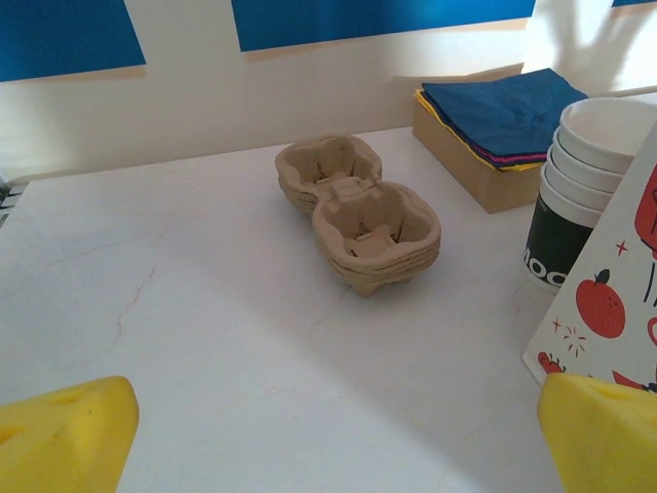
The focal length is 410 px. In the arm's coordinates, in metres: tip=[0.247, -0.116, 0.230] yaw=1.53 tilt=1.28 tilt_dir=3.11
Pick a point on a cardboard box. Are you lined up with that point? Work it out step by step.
Cardboard box: pixel (500, 190)
Spot straight below the gripper: below the picture
Error right in the picture ≈ 0.181 m
Error up in the picture ≈ 0.325 m
Picture right, in the arm's axes = (cos(yaw), sin(yaw)) = (cos(1.53), sin(1.53)) = (0.041, 0.999)
Picture up, in the arm's axes = (-sin(yaw), cos(yaw)) = (-0.999, 0.041)
Move = error right * picture right + error up * picture up = 0.181 * (0.041, 0.999) + 0.325 * (-0.999, 0.041) = (-0.317, 0.194) m
Goal = tip + move = (0.247, -0.116) + (-0.317, 0.194) = (-0.070, 0.078) m
Distance to move = sqrt((-0.317)^2 + 0.194^2) = 0.372 m
Lined up (within 0.02 m)? 0.372 >= 0.02, so no
